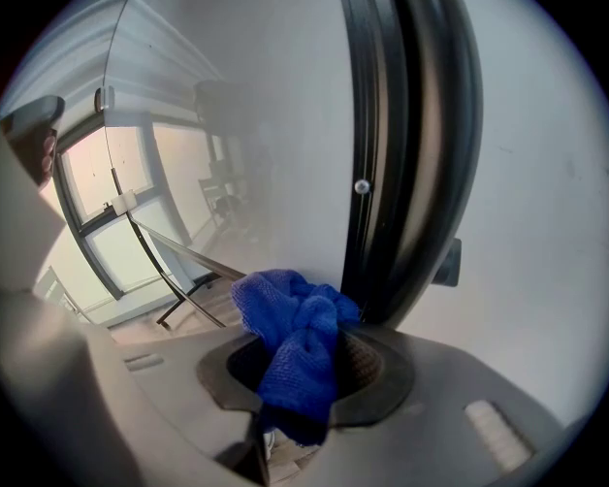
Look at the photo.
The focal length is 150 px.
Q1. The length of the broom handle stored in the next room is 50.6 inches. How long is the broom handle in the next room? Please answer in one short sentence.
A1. The broom handle is 50.6 inches long.

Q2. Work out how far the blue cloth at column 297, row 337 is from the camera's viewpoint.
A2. The camera is separated from the blue cloth at column 297, row 337 by 7.3cm.

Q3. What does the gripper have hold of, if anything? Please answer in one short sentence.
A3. The gripper is holding a blue cloth.

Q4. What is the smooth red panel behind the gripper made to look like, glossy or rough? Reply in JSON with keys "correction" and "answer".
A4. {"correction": "The panel is white or pale grey, not red.", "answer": "glossy"}

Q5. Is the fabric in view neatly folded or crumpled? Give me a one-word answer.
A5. Crumpled

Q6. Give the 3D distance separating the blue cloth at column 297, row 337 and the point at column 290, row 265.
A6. Between the blue cloth at column 297, row 337 and the point at column 290, row 265, the distance is 5.0cm.

